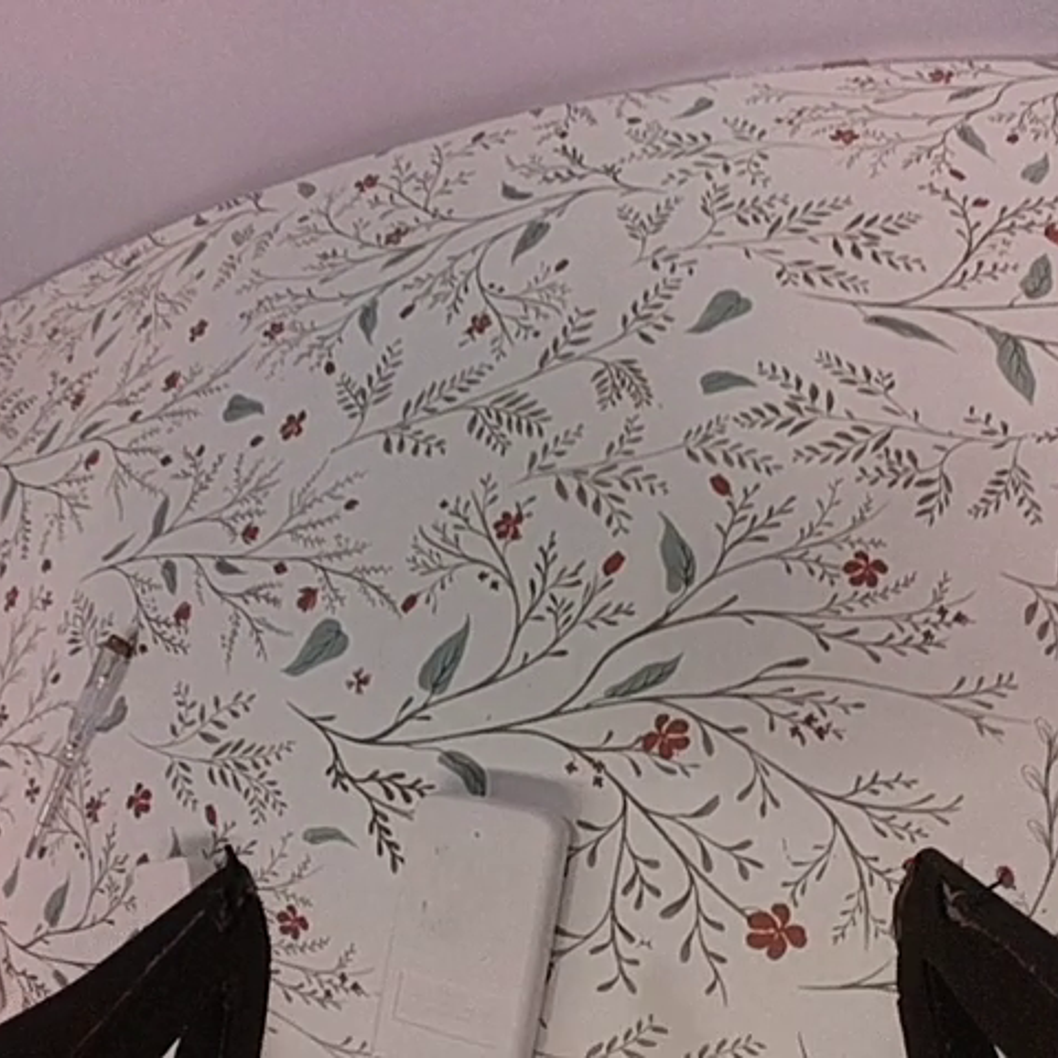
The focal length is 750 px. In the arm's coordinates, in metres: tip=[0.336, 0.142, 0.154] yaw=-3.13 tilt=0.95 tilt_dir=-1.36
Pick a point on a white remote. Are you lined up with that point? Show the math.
White remote: pixel (474, 920)
Spot straight below the gripper: (708, 892)
Gap right in the image: about -0.074 m
Gap up in the image: about -0.008 m
Image right, in the arm's axes = (cos(yaw), sin(yaw)) = (cos(-3.13), sin(-3.13)) = (-1.000, -0.012)
Image up, in the arm's axes = (-sin(yaw), cos(yaw)) = (0.012, -1.000)
Move = gap right * image right + gap up * image up = -0.074 * (-1.000, -0.012) + (-0.008) * (0.012, -1.000) = (0.074, 0.009) m
Goal = tip + move = (0.336, 0.142) + (0.074, 0.009) = (0.410, 0.151) m
Distance to move = sqrt(0.074^2 + 0.009^2) = 0.075 m
Lined up (within 0.02 m)? 0.075 >= 0.02, so no
